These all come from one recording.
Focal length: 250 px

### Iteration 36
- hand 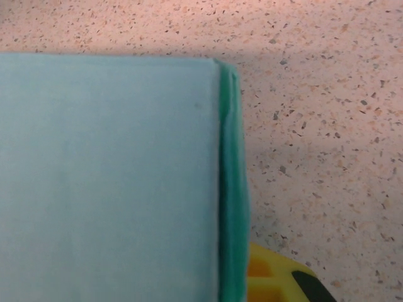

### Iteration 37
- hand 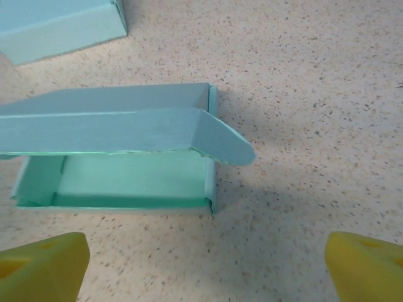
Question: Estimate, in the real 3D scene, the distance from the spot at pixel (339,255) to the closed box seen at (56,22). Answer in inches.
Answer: roughly 13.6 inches

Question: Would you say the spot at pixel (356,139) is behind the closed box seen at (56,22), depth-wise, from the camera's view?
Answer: no

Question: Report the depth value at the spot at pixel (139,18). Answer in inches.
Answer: roughly 13.0 inches

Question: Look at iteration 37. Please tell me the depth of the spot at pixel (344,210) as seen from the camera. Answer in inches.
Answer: roughly 7.6 inches

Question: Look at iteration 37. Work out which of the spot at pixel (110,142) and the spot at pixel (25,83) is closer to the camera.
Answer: the spot at pixel (110,142)

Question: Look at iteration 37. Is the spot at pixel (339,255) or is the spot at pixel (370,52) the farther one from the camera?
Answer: the spot at pixel (370,52)

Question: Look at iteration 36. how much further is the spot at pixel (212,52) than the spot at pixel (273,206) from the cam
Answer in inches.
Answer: roughly 1.4 inches

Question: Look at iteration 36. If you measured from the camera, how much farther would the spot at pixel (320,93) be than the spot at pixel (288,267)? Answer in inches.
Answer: roughly 3.0 inches

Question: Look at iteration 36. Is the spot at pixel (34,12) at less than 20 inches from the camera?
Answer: yes

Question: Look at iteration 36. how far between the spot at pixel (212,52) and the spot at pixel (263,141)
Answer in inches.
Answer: roughly 2.8 inches

